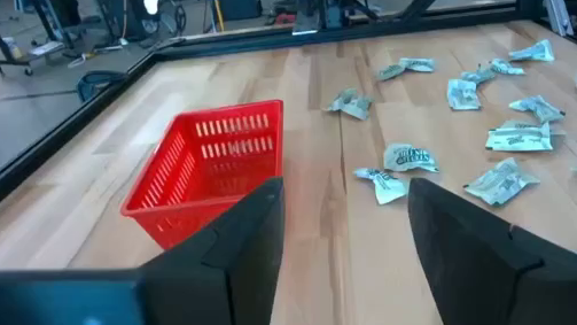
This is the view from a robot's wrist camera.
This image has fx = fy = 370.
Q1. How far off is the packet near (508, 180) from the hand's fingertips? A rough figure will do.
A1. 11 in.

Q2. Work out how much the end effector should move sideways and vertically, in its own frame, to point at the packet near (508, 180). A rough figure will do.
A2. Right by 7 in, then down by 4 in.

